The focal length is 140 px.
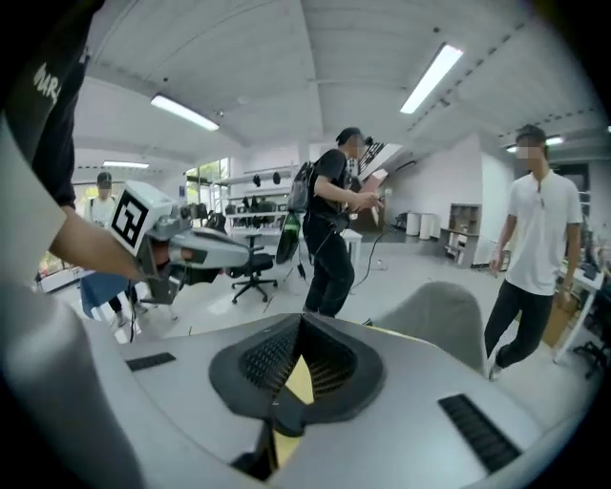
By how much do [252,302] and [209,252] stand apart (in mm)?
1755

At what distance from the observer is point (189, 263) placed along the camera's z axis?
0.159 metres

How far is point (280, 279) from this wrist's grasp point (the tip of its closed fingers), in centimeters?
223.7

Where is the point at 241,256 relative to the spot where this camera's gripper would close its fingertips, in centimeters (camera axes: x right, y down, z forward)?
(-7.7, -3.6, 7.9)

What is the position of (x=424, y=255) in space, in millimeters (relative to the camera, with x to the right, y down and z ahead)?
(2735, 271, 2708)

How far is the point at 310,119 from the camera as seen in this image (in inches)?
100.75

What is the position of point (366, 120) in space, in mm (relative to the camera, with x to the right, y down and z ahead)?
(1393, -2732, 2492)

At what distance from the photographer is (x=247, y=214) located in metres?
3.145

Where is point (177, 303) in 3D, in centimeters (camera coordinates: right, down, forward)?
(-172.4, 81.5, 151.4)

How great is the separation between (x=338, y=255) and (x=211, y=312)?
1.563 m

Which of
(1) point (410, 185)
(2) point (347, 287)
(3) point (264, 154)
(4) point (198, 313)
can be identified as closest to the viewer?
(2) point (347, 287)

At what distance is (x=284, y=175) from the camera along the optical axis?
3.026 m

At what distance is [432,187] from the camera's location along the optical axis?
3128 mm

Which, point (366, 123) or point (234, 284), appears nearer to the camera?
point (234, 284)

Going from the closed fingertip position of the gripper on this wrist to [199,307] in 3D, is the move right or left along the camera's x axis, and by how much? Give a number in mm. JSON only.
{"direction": "left", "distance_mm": 1309}

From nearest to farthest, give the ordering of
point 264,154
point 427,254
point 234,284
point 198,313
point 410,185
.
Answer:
point 198,313 → point 234,284 → point 427,254 → point 410,185 → point 264,154

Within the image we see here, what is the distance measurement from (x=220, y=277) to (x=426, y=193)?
5.689 metres

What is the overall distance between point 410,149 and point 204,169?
7309 mm

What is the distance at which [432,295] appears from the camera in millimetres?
441

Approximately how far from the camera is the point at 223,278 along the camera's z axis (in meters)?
2.281

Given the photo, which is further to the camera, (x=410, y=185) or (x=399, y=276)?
(x=410, y=185)

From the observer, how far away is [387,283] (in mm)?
1876

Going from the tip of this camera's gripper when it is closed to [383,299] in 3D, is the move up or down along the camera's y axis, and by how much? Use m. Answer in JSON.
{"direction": "down", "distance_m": 0.619}

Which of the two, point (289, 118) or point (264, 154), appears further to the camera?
point (264, 154)

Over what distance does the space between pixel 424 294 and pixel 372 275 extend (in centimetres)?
181.8

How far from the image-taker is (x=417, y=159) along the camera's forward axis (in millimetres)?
3486

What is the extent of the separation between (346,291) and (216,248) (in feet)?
3.679
